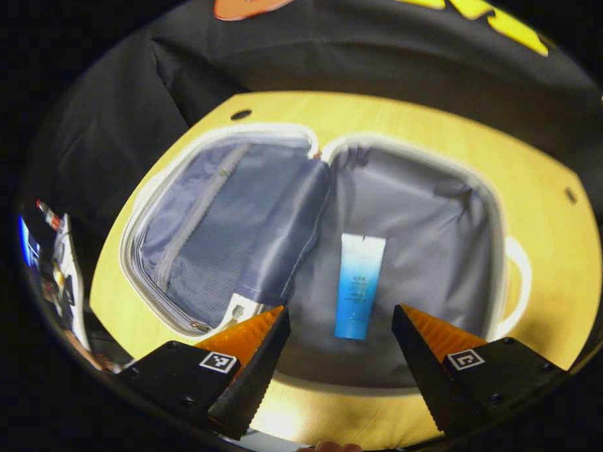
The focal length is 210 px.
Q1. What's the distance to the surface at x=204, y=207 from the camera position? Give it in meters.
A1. The camera is 0.226 meters from the surface at x=204, y=207.

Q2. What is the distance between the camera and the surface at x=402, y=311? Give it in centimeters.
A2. About 12.4 centimeters from the camera.

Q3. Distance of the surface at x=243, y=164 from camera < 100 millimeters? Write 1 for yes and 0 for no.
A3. 0

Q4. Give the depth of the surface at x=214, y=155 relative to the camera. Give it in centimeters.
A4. About 26.2 centimeters from the camera.

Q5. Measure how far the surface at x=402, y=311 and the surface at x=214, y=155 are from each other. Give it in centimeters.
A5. Close to 29.9 centimeters.

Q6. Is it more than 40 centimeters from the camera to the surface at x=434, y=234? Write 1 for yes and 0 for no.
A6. 0

